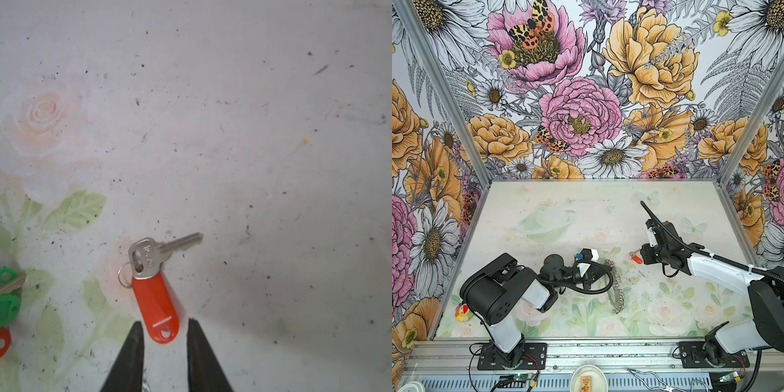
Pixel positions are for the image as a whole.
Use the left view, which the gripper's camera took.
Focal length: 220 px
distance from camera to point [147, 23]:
0.192 meters
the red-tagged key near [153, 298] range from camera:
0.141 meters
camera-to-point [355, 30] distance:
0.177 meters
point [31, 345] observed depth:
0.144 meters
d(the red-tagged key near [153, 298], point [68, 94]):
0.176 meters
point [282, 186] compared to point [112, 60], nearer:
point [282, 186]
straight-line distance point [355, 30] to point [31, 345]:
0.317 meters
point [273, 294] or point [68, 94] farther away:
point [68, 94]
